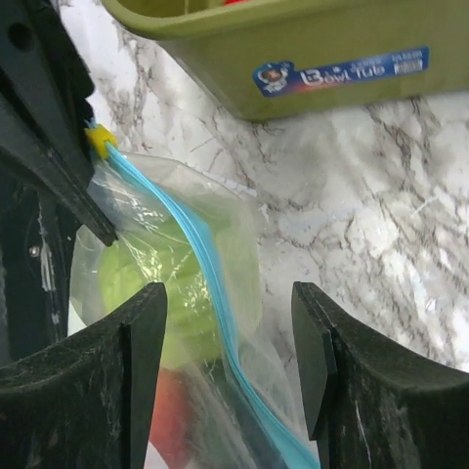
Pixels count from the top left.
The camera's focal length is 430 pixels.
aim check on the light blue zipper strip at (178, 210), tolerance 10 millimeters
No.

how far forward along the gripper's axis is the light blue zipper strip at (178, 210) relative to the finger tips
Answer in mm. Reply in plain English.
The along-axis distance from the fingertips to the light blue zipper strip at (178, 210) works out to 35 millimeters.

